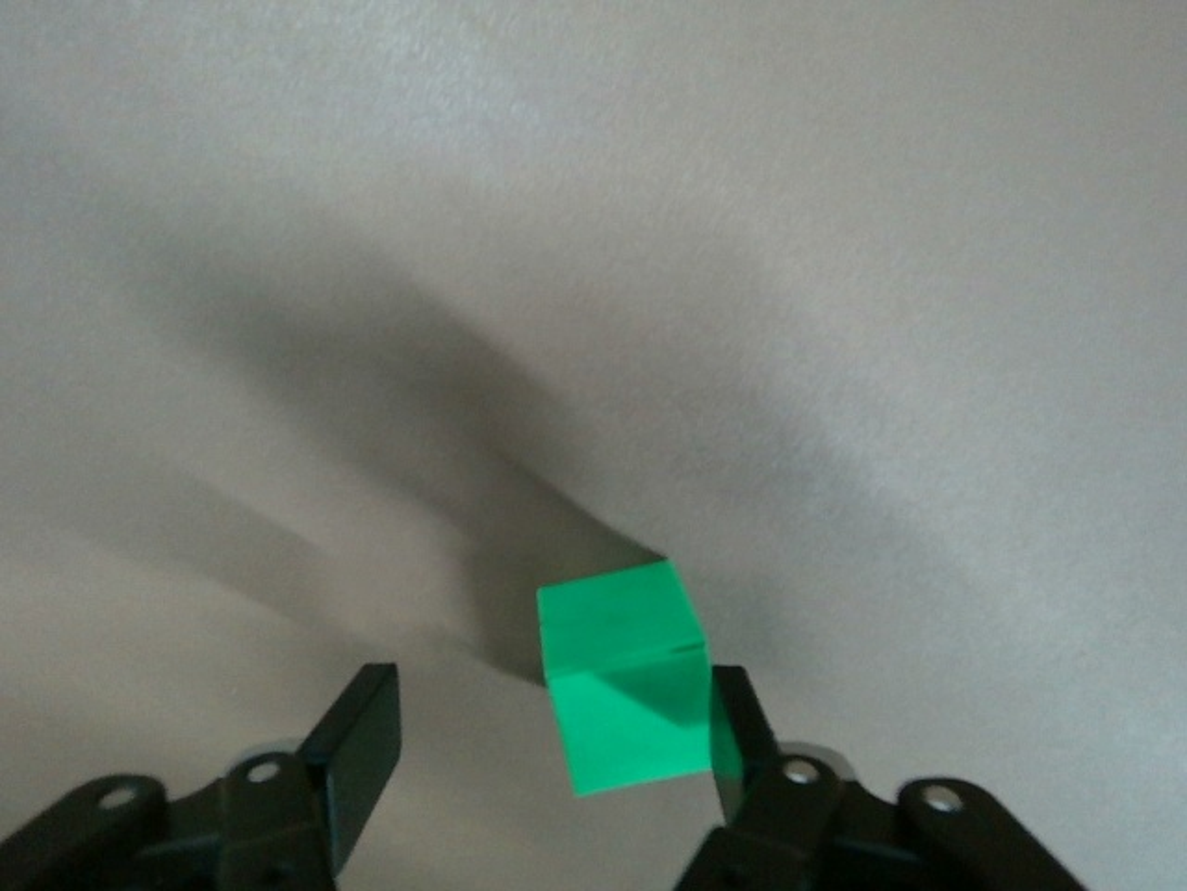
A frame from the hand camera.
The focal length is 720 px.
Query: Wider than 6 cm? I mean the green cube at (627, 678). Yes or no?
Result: No.
